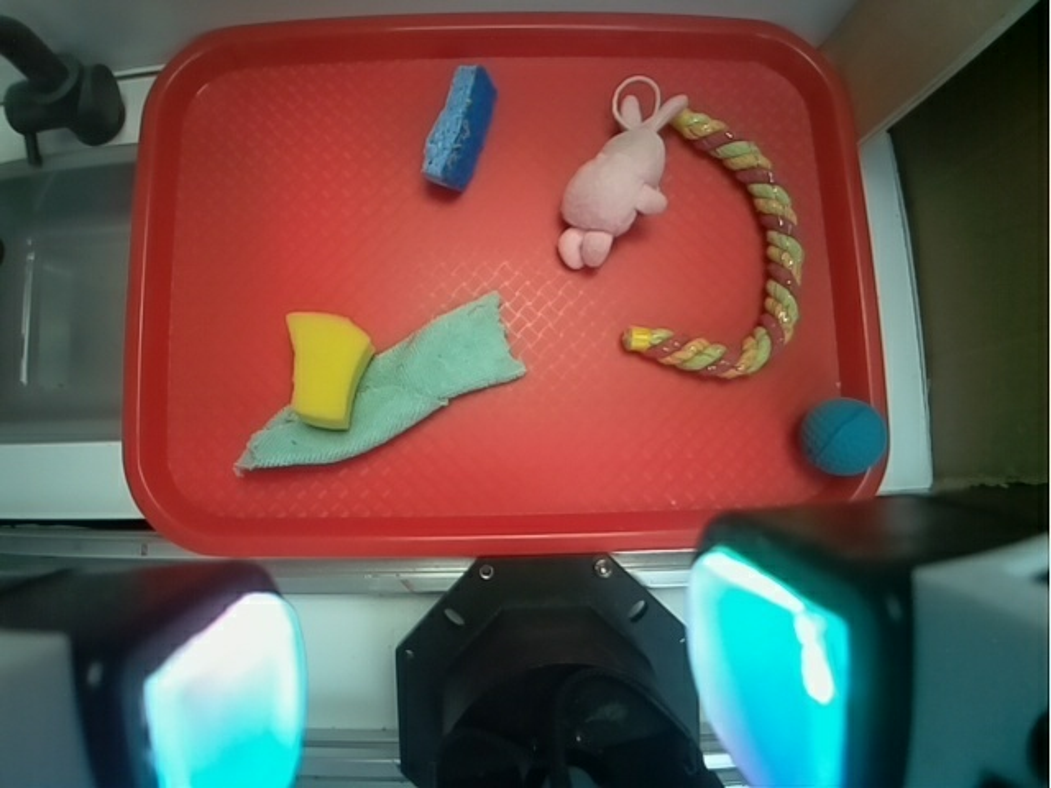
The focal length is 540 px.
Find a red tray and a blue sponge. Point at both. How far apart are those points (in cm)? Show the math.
Red tray: pixel (183, 494), depth ≈ 28.1 cm
Blue sponge: pixel (460, 128), depth ≈ 28.1 cm
Gap across the image ≈ 24.3 cm
Depth gap = 28.1 - 28.1 = 0.0 cm
Total distance = sqrt(gap across the image^2 + depth gap^2) = sqrt(24.3^2 + 0.0^2) = 24.3 cm
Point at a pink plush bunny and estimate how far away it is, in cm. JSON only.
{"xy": [611, 181], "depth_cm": 26.4}
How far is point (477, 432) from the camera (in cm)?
28.6
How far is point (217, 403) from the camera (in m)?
0.29
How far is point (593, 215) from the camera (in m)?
0.27
